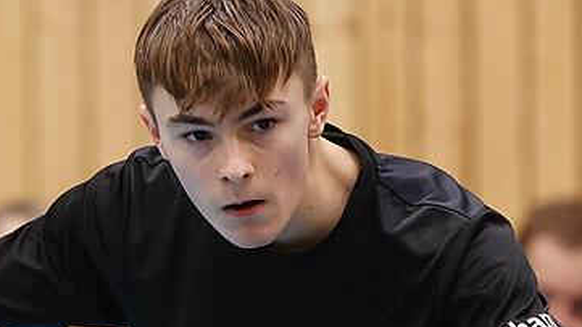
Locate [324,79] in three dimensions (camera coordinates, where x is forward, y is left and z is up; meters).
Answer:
(6.00, -0.05, 0.13)

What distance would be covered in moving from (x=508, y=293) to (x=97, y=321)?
1178mm

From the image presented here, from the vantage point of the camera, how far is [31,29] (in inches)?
553

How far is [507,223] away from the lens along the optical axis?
19.9 feet

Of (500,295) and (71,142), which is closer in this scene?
(500,295)

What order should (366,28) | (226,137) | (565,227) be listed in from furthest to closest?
(366,28) → (565,227) → (226,137)

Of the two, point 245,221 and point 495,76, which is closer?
point 245,221

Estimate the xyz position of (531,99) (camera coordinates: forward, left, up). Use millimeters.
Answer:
(14169, -893, 240)

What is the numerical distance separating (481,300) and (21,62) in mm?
8297

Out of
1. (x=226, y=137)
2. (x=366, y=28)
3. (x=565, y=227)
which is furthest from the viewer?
(x=366, y=28)

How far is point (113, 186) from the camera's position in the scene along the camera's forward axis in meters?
6.60

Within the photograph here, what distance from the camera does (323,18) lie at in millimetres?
14083

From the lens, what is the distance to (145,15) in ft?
46.0

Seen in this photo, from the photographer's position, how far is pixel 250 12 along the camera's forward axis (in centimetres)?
571

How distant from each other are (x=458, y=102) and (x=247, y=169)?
8562 millimetres

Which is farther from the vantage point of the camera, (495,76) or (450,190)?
(495,76)

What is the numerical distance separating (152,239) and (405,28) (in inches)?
305

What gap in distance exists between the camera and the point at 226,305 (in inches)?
249

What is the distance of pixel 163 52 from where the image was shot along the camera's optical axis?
18.5 feet

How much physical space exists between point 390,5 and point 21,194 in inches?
60.9

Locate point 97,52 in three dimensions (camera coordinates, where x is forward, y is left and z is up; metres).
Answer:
(14.01, 0.71, 0.41)

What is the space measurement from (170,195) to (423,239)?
1.96ft

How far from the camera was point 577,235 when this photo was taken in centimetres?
1189
